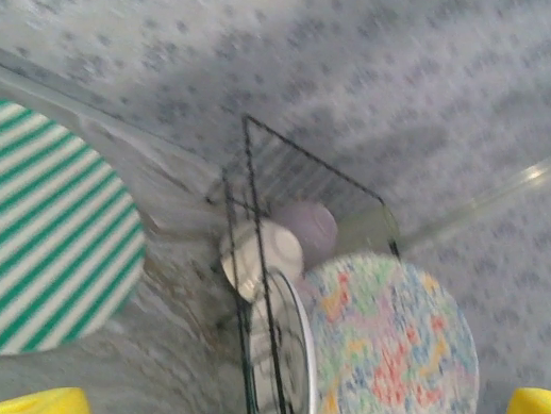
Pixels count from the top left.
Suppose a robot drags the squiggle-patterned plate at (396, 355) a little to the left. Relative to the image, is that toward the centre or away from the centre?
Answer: toward the centre
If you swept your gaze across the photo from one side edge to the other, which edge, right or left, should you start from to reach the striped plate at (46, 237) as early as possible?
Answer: left
